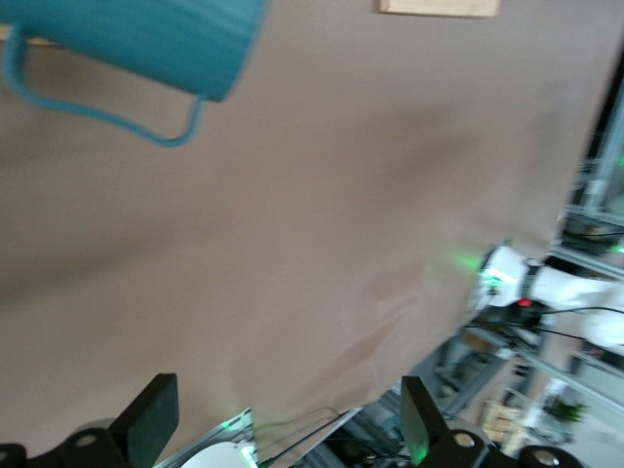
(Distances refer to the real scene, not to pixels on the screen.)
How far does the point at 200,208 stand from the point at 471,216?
789mm

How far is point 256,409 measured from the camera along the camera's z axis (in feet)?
2.28

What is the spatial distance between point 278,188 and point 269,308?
0.666 ft

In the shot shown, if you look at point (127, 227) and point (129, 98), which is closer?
point (129, 98)

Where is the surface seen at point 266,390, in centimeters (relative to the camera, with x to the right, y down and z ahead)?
(-8.9, 28.0, 69.3)

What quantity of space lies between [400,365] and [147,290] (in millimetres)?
789

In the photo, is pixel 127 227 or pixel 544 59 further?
pixel 544 59

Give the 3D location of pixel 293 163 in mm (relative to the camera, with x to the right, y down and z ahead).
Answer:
(-31, -109, 550)

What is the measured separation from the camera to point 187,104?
1.385 ft

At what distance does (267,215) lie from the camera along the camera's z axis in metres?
0.55

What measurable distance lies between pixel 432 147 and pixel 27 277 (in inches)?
27.62

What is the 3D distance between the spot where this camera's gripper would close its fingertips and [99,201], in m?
0.33

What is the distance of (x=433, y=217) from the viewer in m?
0.88

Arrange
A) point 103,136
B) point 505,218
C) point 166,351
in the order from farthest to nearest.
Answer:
point 505,218 → point 166,351 → point 103,136

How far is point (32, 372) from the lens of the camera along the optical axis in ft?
1.35

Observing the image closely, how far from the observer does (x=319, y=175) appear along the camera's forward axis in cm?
59.2

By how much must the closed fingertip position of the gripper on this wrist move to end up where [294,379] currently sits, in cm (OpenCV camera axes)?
(-2.9, 21.6, 57.7)

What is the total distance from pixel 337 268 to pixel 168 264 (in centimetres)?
32.6

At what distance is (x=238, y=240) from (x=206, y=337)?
0.508ft

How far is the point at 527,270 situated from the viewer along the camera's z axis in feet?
3.74

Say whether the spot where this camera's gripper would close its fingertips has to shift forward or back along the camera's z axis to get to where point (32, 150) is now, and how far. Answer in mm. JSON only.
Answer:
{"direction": "forward", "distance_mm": 180}

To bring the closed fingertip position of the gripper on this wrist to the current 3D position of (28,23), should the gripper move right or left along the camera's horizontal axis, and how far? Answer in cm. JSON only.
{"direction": "left", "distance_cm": 12.8}

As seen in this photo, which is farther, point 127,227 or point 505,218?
point 505,218

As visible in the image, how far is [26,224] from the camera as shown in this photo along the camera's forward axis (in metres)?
0.36

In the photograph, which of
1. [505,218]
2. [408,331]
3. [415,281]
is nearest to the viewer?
[415,281]

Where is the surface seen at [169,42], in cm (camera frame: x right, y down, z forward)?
(-7.5, -10.1, 19.4)

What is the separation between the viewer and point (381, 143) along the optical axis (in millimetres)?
665
